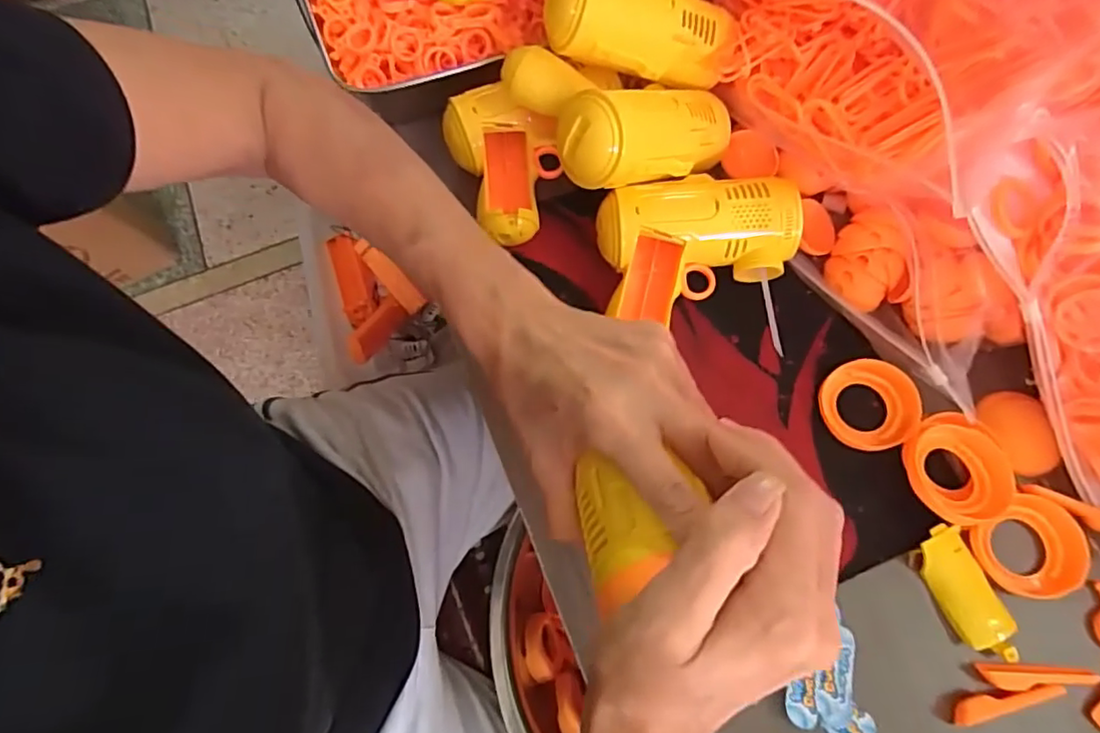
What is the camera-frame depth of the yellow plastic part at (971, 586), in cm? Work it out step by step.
Opposite edges: (931, 530), (1014, 662)
True size parallel to the image plane ~ 9.2 cm
Apparent size = sqrt((1014 - 931)**2 + (662 - 530)**2) = 156 px
Focal length ~ 580 px
Distance = focal length * true size / apparent size = 580 * 9.2 / 156 = 34.2 cm
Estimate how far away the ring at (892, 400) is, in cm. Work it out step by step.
Opposite edges: (818, 406), (922, 406)
True size parallel to the image plane ~ 6.9 cm
Apparent size = 922 - 818 = 104 px
Distance = focal length * true size / apparent size = 580 * 6.9 / 104 = 38.5 cm
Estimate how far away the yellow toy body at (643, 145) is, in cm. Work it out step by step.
Opposite edges: (556, 140), (731, 134)
True size parallel to the image plane ~ 11.6 cm
Apparent size = sqrt((731 - 556)**2 + (140 - 134)**2) = 175 px
Distance = focal length * true size / apparent size = 580 * 11.6 / 175 = 38.4 cm
